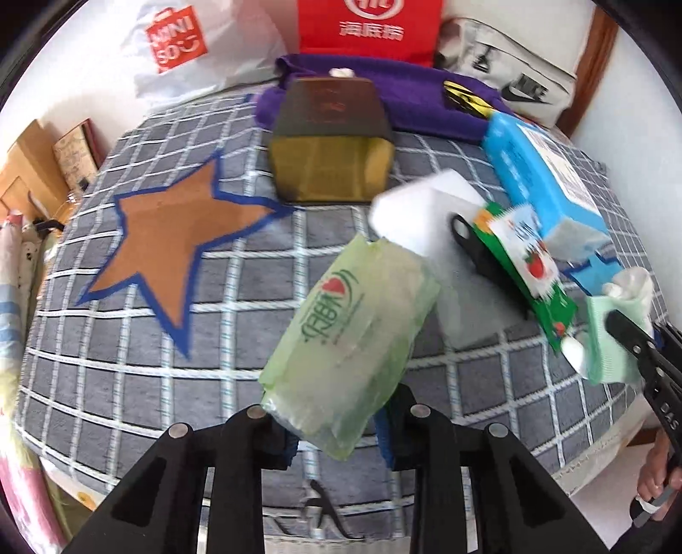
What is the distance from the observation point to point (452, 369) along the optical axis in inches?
5.56

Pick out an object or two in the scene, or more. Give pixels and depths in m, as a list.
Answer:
- black-and-gold box (333, 145): 0.139 m
- green plastic tissue pack (354, 337): 0.071 m
- white foam block (422, 209): 0.144 m

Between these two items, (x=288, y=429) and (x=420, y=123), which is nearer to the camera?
(x=288, y=429)

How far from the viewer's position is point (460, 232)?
0.455 feet

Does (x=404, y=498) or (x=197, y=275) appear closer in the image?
(x=404, y=498)

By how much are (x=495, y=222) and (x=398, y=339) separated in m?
0.13

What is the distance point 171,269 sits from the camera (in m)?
0.16

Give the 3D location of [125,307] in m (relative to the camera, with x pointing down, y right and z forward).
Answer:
(0.008, -0.153, 0.144)

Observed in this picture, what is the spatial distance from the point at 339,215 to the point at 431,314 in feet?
0.30

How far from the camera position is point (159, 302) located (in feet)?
0.48

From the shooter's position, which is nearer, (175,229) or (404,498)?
(404,498)

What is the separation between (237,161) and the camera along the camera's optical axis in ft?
0.67

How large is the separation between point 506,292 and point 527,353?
0.155ft

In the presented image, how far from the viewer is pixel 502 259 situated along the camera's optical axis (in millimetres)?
144

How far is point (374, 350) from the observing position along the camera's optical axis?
0.231 ft

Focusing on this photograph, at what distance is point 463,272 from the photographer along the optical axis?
0.14 meters

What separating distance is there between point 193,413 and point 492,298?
0.20 m

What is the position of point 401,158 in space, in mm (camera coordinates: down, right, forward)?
(-130, 61, 216)
